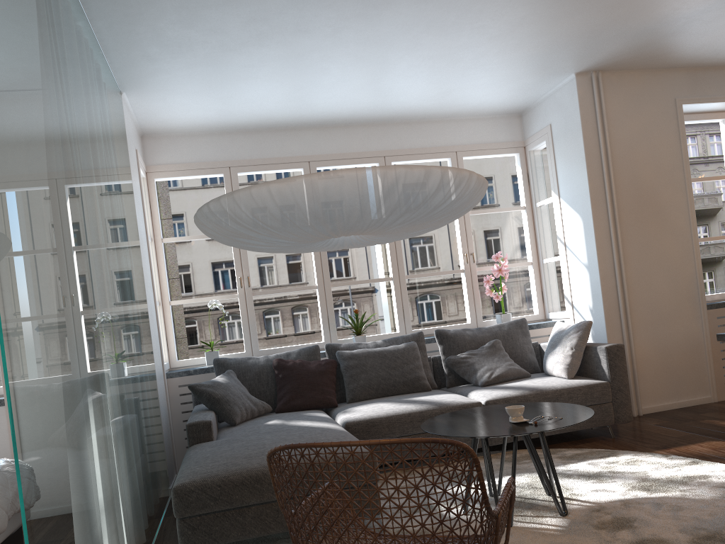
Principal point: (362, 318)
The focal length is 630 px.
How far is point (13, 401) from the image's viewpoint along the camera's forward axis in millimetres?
1515

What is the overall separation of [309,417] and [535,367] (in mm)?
2026

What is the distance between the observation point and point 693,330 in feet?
17.0

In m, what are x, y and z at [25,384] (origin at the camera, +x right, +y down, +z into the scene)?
(-0.87, 0.17, 1.62)

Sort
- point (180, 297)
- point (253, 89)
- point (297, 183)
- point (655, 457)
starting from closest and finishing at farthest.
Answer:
1. point (297, 183)
2. point (655, 457)
3. point (253, 89)
4. point (180, 297)

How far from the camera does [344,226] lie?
2.74 m

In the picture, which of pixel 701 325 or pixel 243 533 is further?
pixel 701 325

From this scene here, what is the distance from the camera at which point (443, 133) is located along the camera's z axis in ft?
19.0

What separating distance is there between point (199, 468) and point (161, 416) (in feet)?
4.71

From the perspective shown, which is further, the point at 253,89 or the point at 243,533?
the point at 253,89

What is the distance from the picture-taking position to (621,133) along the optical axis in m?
5.09

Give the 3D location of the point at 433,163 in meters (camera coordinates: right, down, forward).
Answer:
(6.30, -13.73, 55.45)

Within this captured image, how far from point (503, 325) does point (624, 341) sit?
96 cm

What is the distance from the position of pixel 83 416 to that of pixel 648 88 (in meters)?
4.99

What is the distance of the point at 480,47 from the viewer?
4273 millimetres

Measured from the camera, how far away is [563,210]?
5.42 m

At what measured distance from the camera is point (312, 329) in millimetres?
59771

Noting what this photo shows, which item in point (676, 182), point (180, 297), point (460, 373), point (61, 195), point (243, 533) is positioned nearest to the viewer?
point (61, 195)

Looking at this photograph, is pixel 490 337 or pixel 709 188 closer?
pixel 490 337

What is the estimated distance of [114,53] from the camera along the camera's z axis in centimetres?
371

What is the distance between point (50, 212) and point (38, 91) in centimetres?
42

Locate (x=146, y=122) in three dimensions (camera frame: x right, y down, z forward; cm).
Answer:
(-170, -155, 493)

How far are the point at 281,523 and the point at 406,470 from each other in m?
1.40
